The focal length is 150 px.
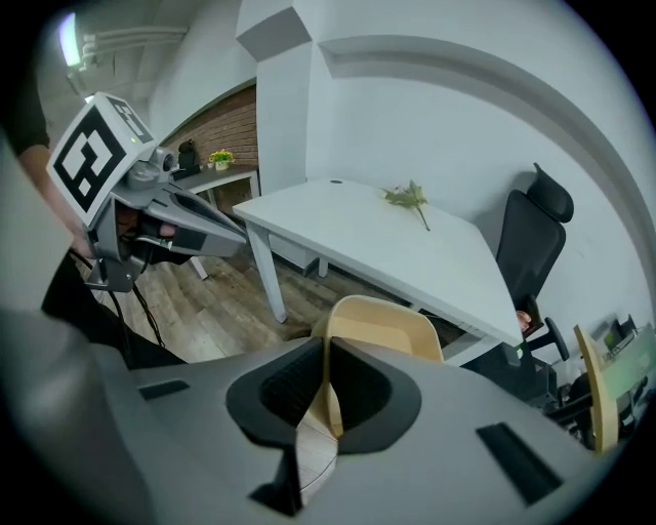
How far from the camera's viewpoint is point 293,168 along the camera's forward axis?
0.797 metres

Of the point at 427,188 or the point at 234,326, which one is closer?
the point at 427,188

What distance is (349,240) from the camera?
13.47 inches

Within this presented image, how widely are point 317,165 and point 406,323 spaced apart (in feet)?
2.998

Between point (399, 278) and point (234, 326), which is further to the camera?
point (234, 326)

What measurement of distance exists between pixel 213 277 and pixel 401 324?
4.832 ft

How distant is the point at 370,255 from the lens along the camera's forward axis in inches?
12.10

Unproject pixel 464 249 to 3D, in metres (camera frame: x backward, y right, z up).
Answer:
(-0.376, 0.415, 0.033)

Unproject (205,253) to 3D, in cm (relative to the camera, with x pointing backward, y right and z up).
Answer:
(-12.6, -11.7, 0.6)

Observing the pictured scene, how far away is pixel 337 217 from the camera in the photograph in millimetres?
427

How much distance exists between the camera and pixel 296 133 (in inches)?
26.28

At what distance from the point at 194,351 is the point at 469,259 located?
1409 millimetres

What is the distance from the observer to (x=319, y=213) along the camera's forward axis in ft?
1.430

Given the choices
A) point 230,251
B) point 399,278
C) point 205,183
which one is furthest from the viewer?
point 205,183

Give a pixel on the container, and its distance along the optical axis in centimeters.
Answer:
(384,328), 16.1 centimeters

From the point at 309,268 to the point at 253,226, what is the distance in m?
0.816

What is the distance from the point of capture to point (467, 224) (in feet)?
1.839

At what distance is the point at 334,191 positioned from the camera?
623 mm
